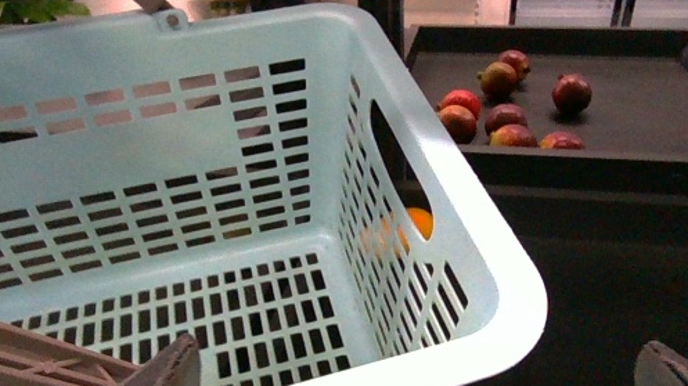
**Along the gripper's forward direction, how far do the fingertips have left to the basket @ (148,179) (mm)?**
around 289 millimetres

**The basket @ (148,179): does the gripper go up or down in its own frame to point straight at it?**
down

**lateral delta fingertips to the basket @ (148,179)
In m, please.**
left 0.17 metres

